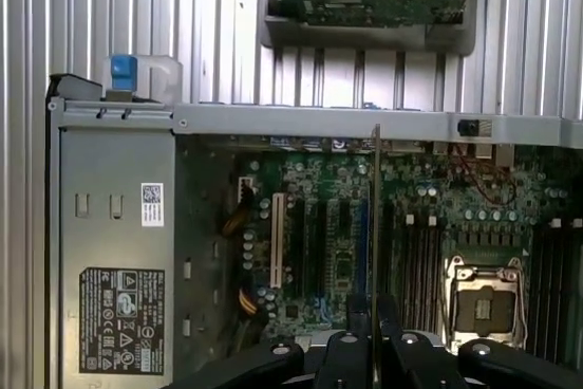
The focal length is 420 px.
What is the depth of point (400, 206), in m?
0.391
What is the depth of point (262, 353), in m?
0.100
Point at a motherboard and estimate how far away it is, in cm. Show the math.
Position in the image: (458, 211)
Edge pixels: (241, 246), (531, 246)
Apparent span = 531 - 241 = 290 px
True span ≈ 27.4 cm
Distance from the camera = focal length · true span / apparent span = 420 · 27.4 / 290 = 39.7 cm
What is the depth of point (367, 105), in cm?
40.4
